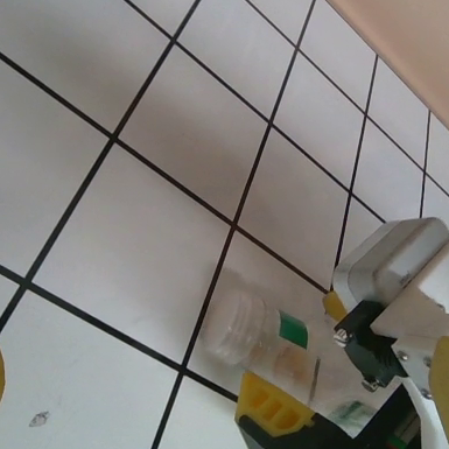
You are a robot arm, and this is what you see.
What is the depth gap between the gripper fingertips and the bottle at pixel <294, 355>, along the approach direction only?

approximately 5.0 inches

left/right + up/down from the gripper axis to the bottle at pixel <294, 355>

right 1.8 inches and down 5.2 inches

